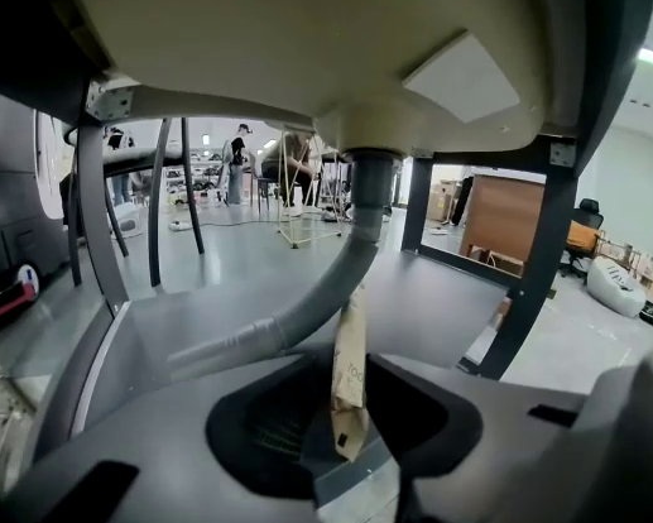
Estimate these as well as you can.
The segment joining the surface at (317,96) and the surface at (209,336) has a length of 25.1 cm.
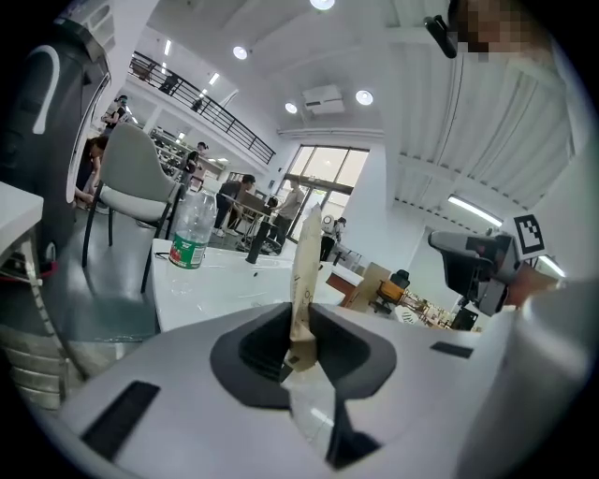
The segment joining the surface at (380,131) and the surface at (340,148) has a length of 173.1 cm.
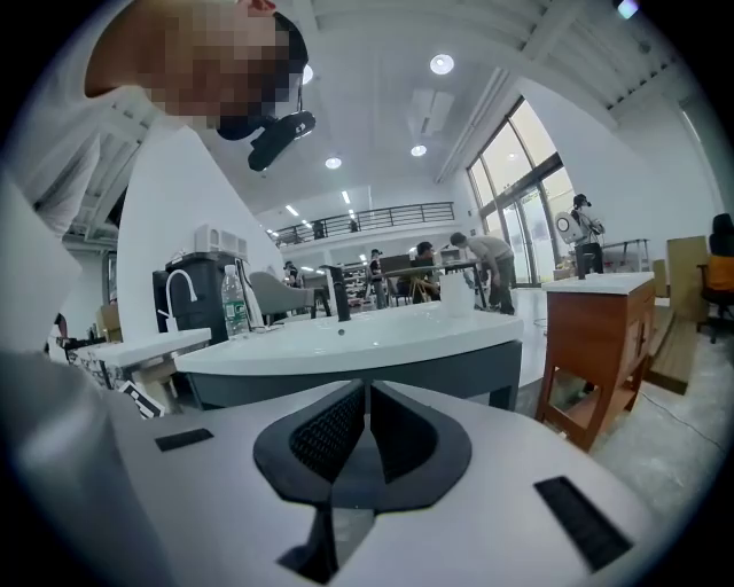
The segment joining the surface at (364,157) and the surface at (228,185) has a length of 395.6 cm.
